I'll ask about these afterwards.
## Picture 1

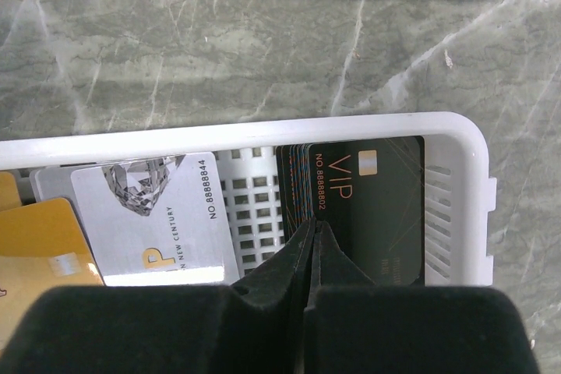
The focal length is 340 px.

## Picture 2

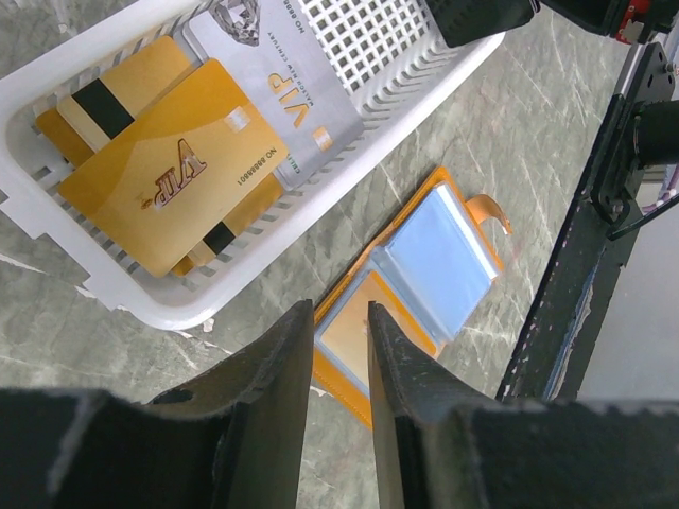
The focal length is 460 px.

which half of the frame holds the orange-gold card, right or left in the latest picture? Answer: Left
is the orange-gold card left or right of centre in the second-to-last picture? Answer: Left
